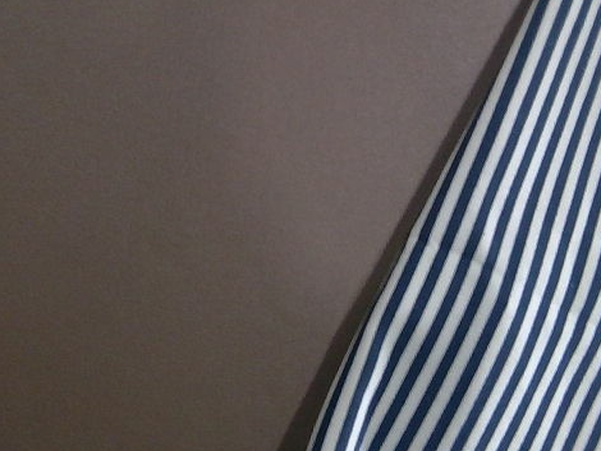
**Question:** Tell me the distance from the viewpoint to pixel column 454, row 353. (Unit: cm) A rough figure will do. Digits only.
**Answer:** 16

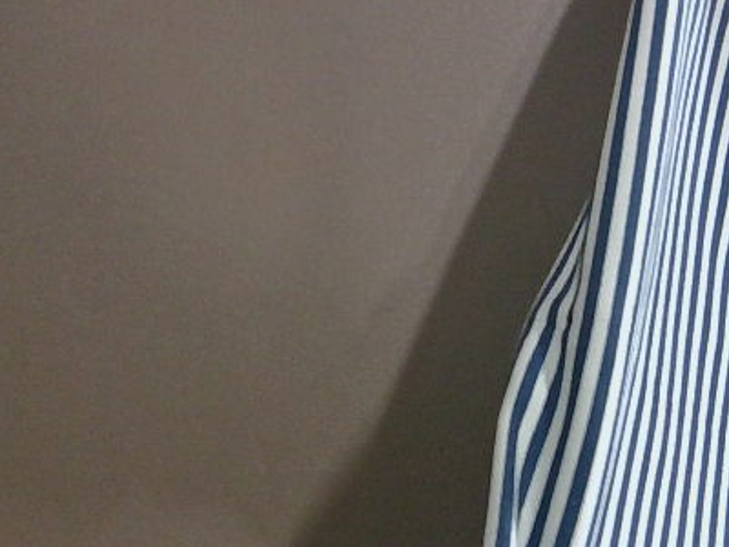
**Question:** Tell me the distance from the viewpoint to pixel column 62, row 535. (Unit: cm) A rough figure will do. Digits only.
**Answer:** 21

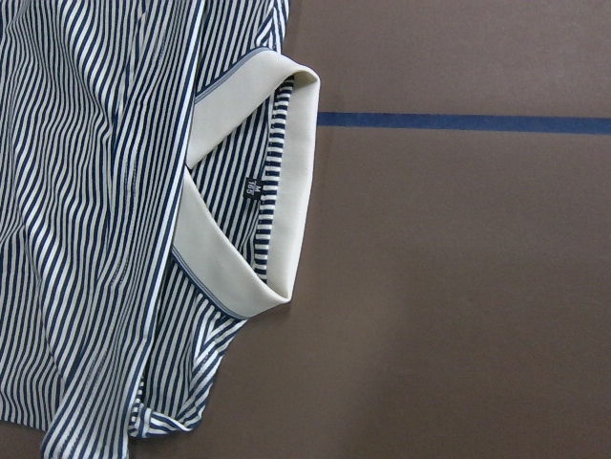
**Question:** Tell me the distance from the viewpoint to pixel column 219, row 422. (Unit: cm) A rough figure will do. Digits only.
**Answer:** 30

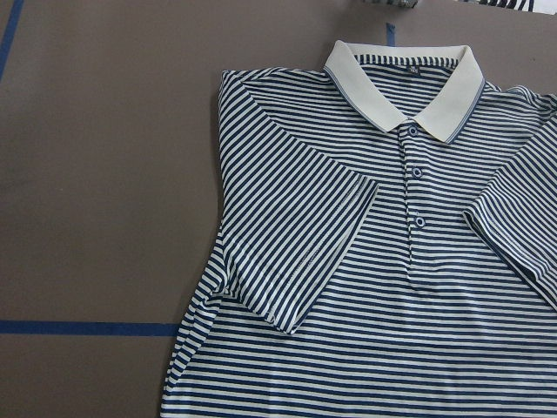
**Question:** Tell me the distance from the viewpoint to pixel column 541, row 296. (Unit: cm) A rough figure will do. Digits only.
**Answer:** 38

